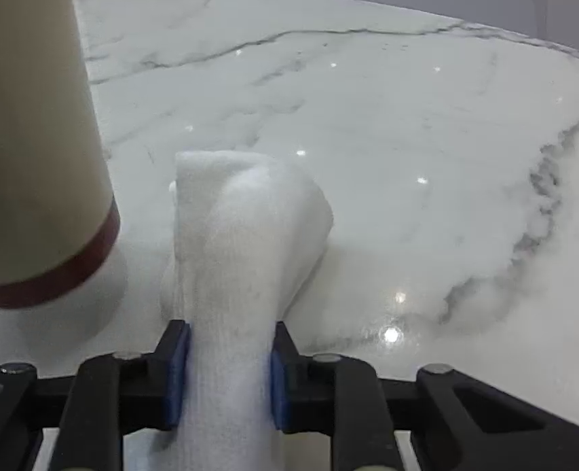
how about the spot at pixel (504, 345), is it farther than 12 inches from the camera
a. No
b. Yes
a
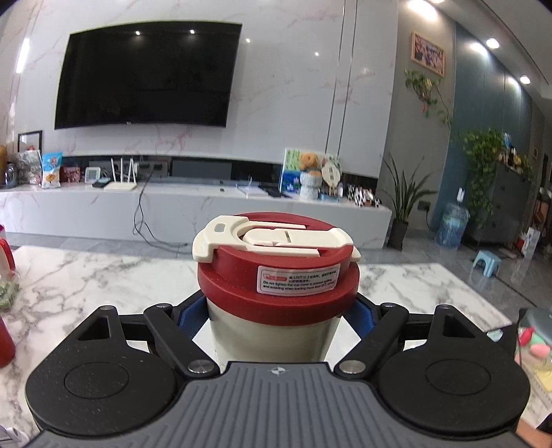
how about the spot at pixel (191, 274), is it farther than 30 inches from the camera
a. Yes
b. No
b
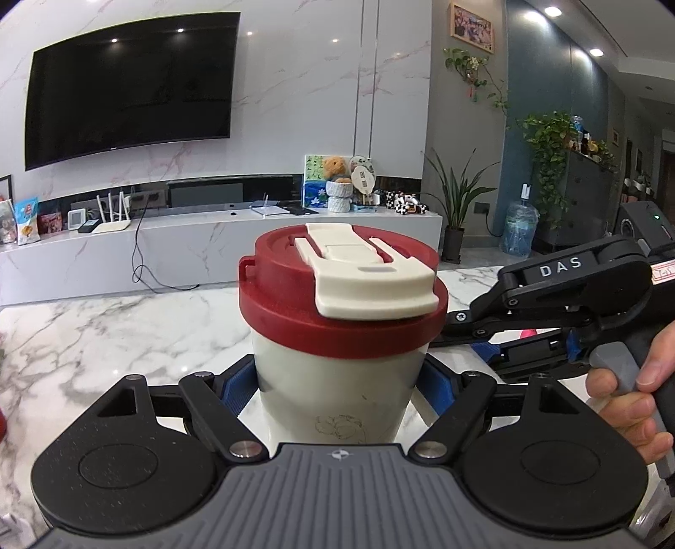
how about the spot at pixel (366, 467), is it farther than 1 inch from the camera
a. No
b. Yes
b
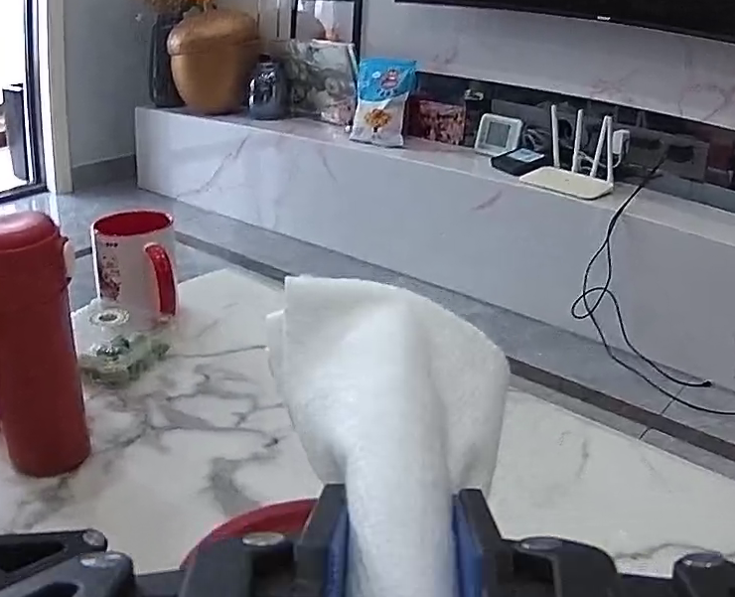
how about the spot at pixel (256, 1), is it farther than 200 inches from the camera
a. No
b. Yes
a
